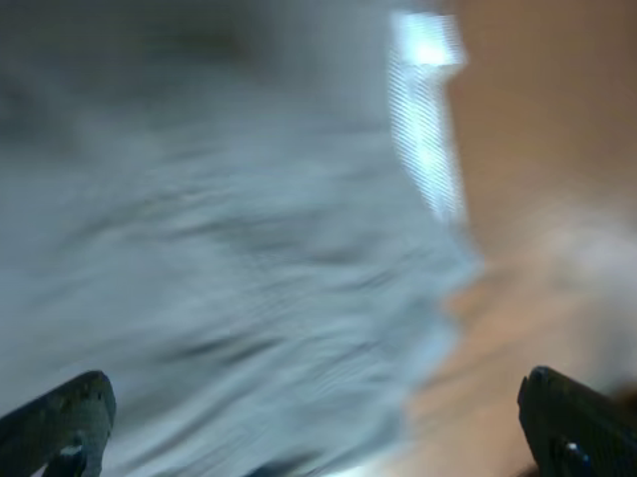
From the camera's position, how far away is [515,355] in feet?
1.084

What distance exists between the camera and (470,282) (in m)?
0.293

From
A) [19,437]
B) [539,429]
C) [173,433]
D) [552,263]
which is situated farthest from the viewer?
[552,263]

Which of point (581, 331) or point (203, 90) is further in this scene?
point (581, 331)

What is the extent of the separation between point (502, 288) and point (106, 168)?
263mm

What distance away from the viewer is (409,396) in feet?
0.962

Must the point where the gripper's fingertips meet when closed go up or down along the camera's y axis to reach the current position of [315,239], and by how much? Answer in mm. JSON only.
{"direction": "up", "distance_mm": 34}

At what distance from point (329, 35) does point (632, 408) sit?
1.487 ft

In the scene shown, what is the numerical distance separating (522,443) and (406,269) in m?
0.211

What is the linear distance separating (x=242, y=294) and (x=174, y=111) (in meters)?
0.096

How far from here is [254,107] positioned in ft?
0.683

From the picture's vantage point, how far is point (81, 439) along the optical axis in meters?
0.083

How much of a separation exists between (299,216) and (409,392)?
5.94 inches

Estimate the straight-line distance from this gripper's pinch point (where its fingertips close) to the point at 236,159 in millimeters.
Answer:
141

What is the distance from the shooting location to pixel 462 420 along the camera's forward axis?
1.053 ft

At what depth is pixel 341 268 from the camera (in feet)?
0.814

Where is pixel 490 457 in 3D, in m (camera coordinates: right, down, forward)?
(0.138, 0.177, 0.344)

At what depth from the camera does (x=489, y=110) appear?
267 mm

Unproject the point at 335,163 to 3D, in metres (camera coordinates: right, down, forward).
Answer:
(0.009, -0.040, 0.232)

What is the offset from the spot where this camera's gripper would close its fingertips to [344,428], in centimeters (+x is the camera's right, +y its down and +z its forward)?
(1.8, 8.9, 18.1)

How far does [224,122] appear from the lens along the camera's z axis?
0.669 feet

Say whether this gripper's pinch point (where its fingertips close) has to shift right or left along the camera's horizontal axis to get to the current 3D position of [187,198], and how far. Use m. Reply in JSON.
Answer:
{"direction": "left", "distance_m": 0.061}

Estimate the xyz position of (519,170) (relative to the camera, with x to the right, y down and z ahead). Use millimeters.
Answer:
(135, -46, 289)

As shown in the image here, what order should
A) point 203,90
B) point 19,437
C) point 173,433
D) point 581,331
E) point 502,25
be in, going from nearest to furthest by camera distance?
1. point 19,437
2. point 203,90
3. point 173,433
4. point 502,25
5. point 581,331

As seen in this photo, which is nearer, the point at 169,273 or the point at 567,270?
the point at 169,273

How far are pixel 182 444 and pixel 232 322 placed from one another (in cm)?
7.4

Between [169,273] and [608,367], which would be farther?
[608,367]
